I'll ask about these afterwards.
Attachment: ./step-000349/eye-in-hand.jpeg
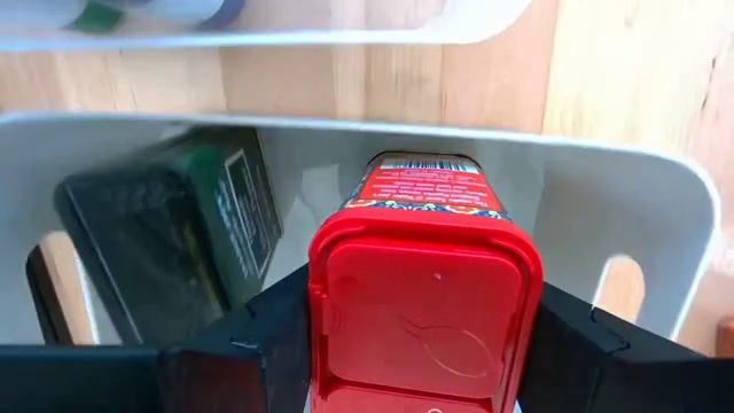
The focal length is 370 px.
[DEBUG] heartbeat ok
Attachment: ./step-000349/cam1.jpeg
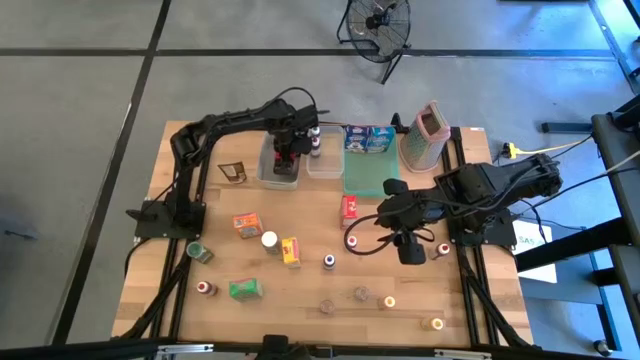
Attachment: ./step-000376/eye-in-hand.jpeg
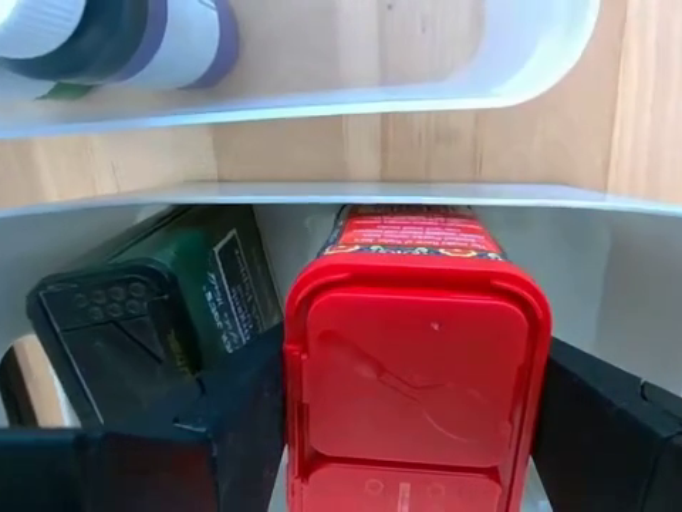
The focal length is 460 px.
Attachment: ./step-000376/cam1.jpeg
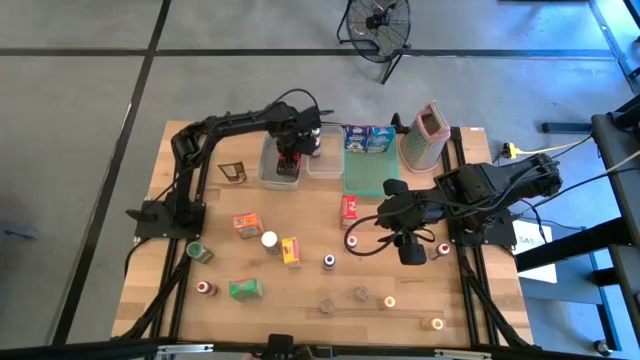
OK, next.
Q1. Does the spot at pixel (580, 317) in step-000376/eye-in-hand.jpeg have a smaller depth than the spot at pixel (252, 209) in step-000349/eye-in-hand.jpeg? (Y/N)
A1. N

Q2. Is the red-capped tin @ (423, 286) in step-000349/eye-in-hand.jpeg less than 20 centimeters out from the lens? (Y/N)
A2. Y

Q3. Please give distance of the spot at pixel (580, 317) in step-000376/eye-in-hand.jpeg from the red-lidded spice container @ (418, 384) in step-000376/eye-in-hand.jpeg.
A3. Approximately 12.5 centimeters

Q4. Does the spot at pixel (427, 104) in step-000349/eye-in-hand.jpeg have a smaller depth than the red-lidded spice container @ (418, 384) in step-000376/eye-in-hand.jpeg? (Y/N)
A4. N

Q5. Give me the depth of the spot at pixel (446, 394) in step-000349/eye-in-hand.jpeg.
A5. Approximately 8.1 centimeters

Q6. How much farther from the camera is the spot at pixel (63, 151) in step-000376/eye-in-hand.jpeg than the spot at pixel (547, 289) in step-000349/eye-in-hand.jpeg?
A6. 8.7 centimeters

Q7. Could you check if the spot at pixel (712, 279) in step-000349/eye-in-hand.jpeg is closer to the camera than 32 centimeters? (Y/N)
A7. Y

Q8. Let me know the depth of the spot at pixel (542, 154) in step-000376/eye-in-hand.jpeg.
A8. Approximately 16.0 centimeters

